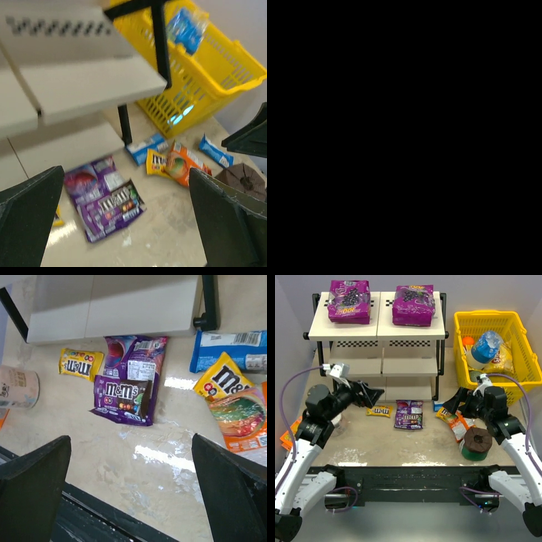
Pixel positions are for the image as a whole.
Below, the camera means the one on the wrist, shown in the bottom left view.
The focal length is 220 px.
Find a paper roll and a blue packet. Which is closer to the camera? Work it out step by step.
Paper roll: at (8, 385), depth: about 51.6 cm
Blue packet: at (243, 347), depth: about 27.8 cm
Compare the depths: 27.8 < 51.6
Closer: blue packet
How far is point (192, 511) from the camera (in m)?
0.332
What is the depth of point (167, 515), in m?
0.355
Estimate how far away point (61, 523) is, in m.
0.499
